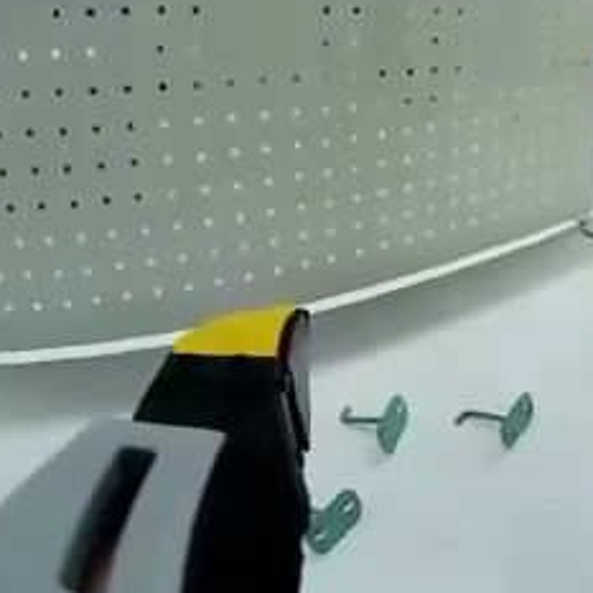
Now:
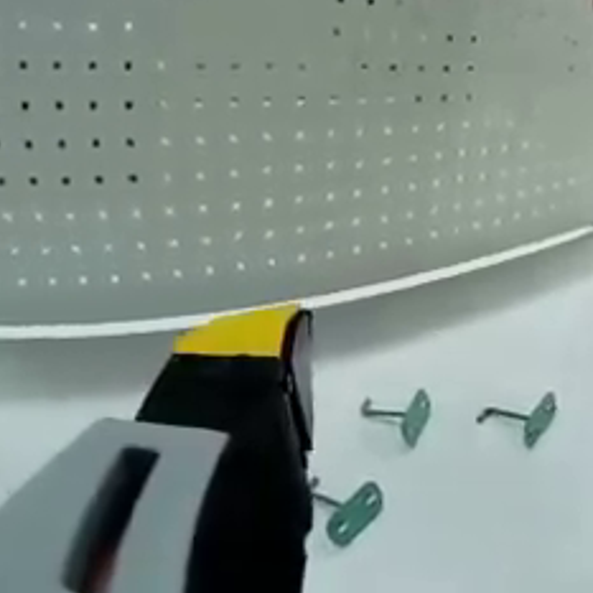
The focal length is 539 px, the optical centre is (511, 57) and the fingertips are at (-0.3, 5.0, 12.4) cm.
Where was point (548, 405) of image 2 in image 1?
[525, 406]
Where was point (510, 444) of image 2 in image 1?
[488, 446]
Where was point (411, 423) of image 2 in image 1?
[387, 429]
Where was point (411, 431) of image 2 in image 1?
[387, 437]
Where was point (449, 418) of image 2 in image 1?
[426, 422]
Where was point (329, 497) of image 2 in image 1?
[309, 505]
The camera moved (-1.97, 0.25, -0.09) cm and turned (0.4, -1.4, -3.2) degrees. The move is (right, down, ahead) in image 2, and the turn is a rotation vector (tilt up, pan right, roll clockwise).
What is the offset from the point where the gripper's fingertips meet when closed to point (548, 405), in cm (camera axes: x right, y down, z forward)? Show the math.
Same point in image 1: (525, 406)
Lens distortion: too large to triangulate
Depth ~ 29.7 cm
Right of the camera ~ 2.4 cm
Down from the camera ~ 22.6 cm
Offset = (right, down, depth) - fingertips = (2.4, 22.6, 29.7) - (-0.3, 5.0, 12.4) = (2.7, 17.6, 17.3) cm
Between the fingers? no
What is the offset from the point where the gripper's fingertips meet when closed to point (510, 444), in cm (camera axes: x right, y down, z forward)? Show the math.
Same point in image 1: (488, 446)
Lens distortion: too large to triangulate
Depth ~ 27.2 cm
Right of the camera ~ -0.1 cm
Down from the camera ~ 24.0 cm
Offset = (right, down, depth) - fingertips = (-0.1, 24.0, 27.2) - (-0.3, 5.0, 12.4) = (0.2, 19.0, 14.8) cm
Between the fingers? no
